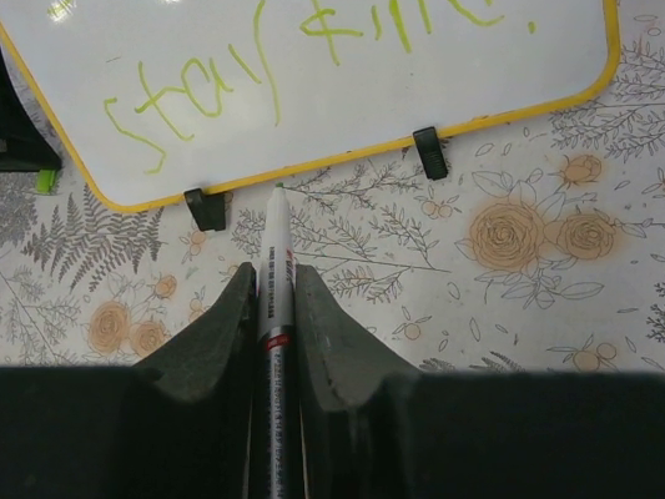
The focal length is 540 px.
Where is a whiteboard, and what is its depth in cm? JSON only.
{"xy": [245, 40], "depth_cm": 31.5}
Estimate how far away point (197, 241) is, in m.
0.40
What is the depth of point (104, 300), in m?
0.42
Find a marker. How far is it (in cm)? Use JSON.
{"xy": [275, 470], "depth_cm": 9.0}
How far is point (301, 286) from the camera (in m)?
0.13
